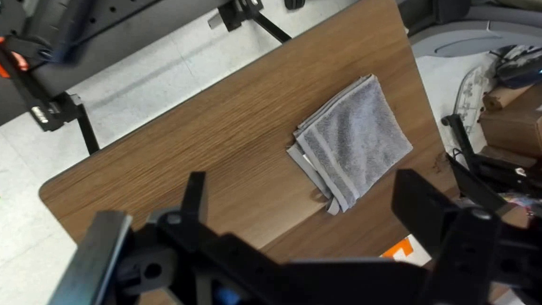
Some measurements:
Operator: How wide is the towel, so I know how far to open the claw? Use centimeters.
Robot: 19.5
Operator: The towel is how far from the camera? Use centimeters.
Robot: 61.6
